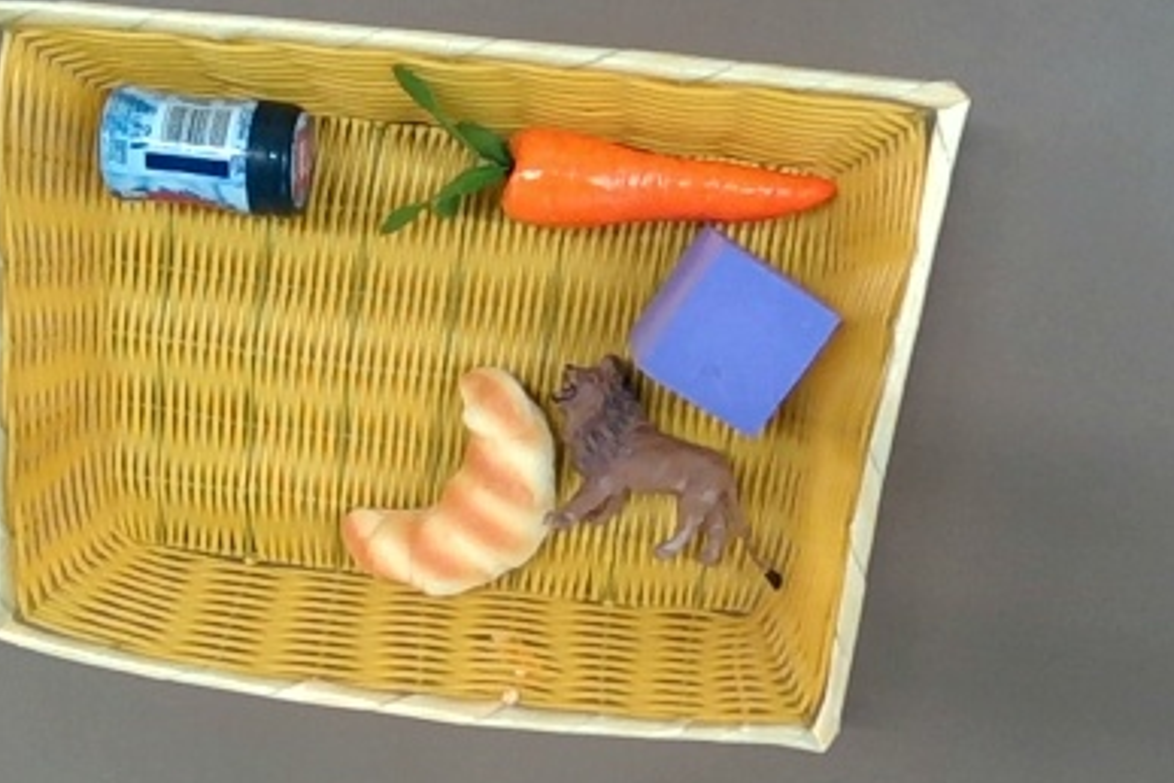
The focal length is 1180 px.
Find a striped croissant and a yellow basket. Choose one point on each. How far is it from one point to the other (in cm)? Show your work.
Striped croissant: pixel (480, 532), depth ≈ 52.6 cm
Yellow basket: pixel (210, 380), depth ≈ 55.0 cm
Difference across the image ≈ 14.6 cm
Depth difference = 55.0 − 52.6 = 2.4 cm
Straight-line distance = √(difference across the image² + depth difference²) = √(14.6² + 2.4²) = 14.8 cm
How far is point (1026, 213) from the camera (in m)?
0.519
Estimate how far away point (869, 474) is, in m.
0.483
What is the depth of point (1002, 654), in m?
0.577
